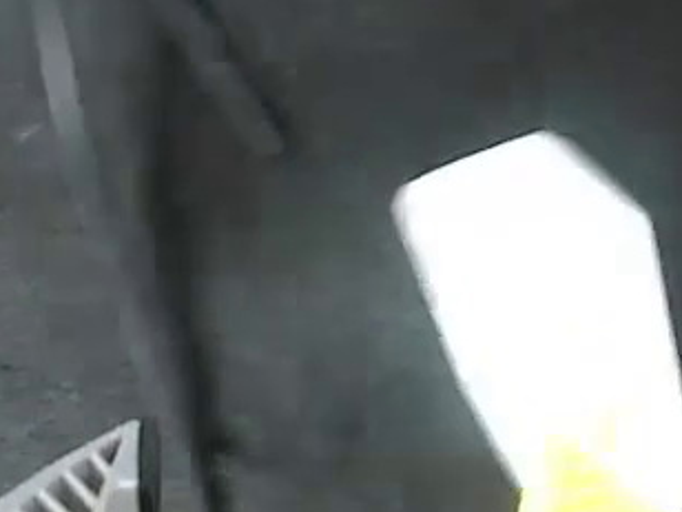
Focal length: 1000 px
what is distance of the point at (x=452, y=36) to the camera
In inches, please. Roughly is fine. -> 5 in
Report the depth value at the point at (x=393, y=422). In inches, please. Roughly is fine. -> 6 in
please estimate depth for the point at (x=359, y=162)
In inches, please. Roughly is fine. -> 6 in
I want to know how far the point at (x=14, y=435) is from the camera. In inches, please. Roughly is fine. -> 6 in
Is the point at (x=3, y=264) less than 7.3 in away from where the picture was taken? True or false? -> True
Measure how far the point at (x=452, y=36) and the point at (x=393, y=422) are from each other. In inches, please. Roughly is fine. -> 2 in
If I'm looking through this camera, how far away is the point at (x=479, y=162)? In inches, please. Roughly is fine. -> 6 in
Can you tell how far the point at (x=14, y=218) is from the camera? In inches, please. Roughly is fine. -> 5 in
